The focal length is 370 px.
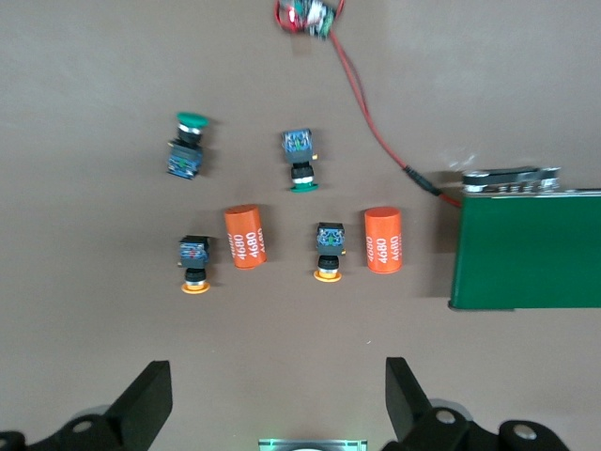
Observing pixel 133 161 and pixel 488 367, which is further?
pixel 488 367

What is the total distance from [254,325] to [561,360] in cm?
49.0

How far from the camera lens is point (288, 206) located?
50.8cm

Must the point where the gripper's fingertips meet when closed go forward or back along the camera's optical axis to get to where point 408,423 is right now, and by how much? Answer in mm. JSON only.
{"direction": "back", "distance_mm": 47}

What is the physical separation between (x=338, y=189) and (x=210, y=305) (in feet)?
0.875

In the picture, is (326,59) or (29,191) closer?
(326,59)

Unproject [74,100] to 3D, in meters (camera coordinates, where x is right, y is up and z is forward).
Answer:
(-0.296, 0.168, 0.467)

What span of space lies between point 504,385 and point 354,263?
0.337m

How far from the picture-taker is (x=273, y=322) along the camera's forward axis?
57.0 cm

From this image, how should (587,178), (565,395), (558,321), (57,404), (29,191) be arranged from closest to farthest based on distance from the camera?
1. (587,178)
2. (29,191)
3. (558,321)
4. (565,395)
5. (57,404)

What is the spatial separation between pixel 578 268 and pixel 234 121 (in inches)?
18.41

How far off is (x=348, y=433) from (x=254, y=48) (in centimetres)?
63.2

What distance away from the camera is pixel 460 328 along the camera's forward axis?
22.09 inches

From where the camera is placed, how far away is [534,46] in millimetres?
427

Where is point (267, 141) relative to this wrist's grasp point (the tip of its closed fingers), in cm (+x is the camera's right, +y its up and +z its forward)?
(-3.7, 17.8, 31.4)

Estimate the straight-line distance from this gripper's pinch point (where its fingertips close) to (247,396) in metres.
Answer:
0.516

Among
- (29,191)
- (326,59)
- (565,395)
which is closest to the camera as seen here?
(326,59)

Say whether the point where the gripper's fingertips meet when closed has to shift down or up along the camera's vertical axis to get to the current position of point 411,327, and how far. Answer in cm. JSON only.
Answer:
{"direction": "down", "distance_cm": 9.0}

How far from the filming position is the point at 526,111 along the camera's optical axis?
452 millimetres

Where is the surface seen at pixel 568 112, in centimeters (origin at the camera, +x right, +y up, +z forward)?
(33.1, 14.6, 45.0)

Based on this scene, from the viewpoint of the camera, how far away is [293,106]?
46.1 centimetres

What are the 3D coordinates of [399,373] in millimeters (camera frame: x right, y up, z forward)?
(35, -53, 133)

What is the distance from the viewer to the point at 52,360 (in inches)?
23.98

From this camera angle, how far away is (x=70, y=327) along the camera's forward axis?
58.6cm

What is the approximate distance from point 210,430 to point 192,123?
535mm

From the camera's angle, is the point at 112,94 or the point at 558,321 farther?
the point at 558,321

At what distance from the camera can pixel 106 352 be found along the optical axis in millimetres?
600
